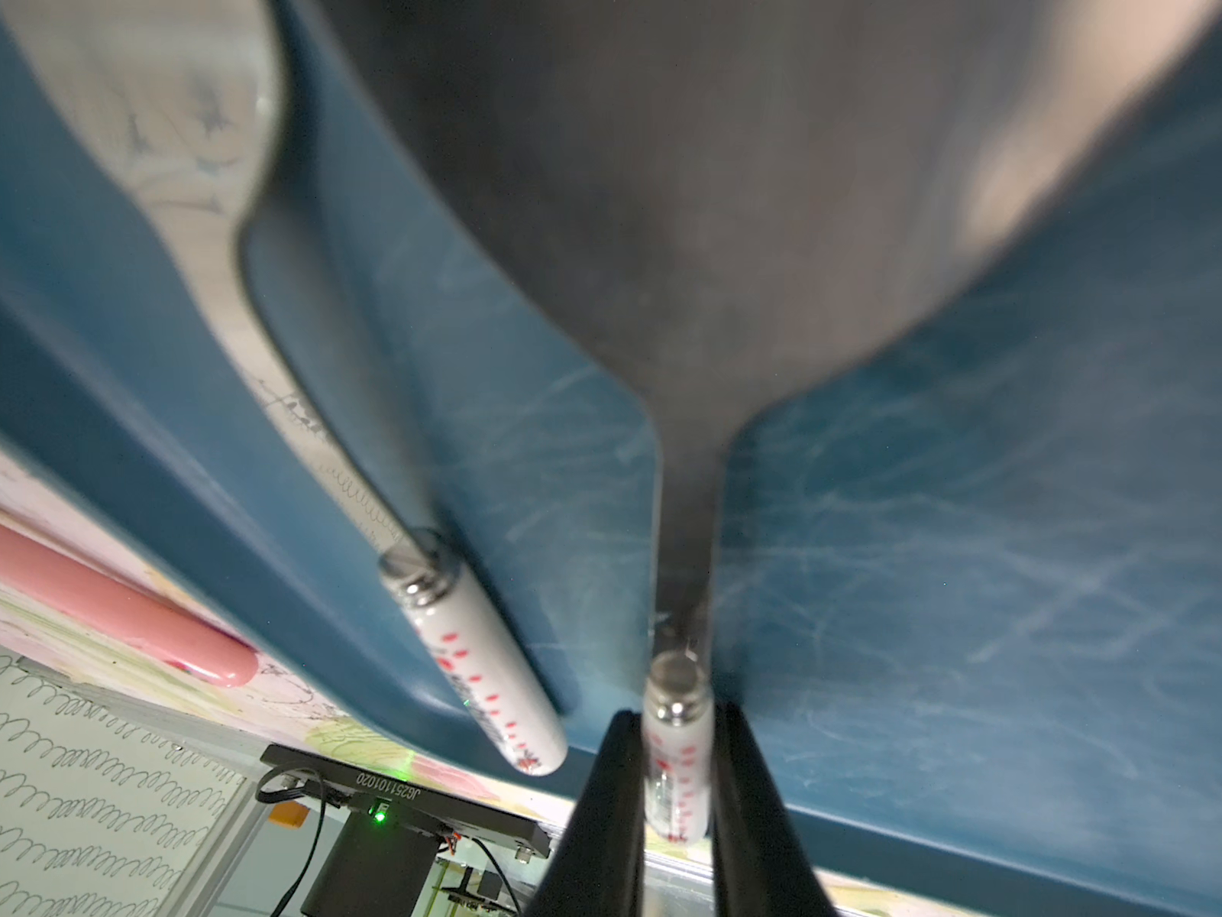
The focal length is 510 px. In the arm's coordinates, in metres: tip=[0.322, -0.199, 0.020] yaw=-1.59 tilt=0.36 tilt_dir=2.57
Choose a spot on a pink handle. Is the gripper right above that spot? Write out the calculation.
Pink handle: at (113, 603)
Spot straight below the gripper: (679, 739)
Gap right in the image ≈ -0.168 m
Gap up in the image ≈ -0.029 m (as if seen from straight overhead; perspective puts the point's pixel above the landing spot)
Image right, in the arm's axes = (cos(yaw), sin(yaw)) = (cos(-1.59), sin(-1.59)) = (-0.019, -1.000)
Image up, in the arm's axes = (-sin(yaw), cos(yaw)) = (1.000, -0.019)
Move = gap right · image right + gap up · image up = -0.168 · (-0.019, -1.000) + (-0.029) · (1.000, -0.019) = (-0.026, 0.169) m
Target = tip + move = (0.322, -0.199) + (-0.026, 0.169) = (0.296, -0.030) m
Length of the move = √((-0.026)² + 0.169²) = 0.171 m
Lined up (within 0.02 m)? 0.171 ≥ 0.02, so no
